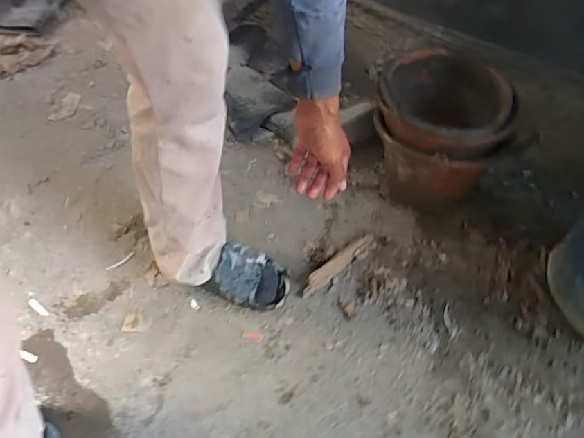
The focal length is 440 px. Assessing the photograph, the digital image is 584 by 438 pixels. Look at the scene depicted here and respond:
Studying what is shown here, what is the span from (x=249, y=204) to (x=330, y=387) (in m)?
0.47

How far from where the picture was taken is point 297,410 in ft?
2.46

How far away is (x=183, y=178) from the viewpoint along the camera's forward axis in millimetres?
695

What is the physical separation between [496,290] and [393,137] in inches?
14.91

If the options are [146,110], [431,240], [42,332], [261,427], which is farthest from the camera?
[431,240]

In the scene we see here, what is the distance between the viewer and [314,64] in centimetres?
54.3

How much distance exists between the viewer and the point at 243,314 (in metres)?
0.87

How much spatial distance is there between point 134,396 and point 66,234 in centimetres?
43.5

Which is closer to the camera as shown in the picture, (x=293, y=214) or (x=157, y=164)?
(x=157, y=164)

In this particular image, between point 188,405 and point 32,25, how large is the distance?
151.0 cm

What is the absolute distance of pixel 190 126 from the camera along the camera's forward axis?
22.89 inches

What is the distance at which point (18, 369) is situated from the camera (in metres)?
0.63

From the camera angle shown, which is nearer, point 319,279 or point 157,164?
point 157,164

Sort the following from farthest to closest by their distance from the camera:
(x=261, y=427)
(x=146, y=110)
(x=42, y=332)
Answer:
(x=42, y=332) → (x=261, y=427) → (x=146, y=110)

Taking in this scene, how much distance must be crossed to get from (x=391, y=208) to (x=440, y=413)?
468 mm

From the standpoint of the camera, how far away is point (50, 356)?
82.9 cm

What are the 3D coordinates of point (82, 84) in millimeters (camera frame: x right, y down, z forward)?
(-648, -418, 1406)

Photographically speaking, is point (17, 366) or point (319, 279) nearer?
point (17, 366)

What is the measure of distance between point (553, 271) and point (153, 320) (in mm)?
802

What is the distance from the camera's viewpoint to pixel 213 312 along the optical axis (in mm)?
876

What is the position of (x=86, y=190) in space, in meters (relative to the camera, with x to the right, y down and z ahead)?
(-0.496, -0.070, 1.101)

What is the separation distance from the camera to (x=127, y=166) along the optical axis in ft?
3.71

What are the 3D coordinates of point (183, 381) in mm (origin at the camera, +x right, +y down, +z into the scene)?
(-190, 286, 787)
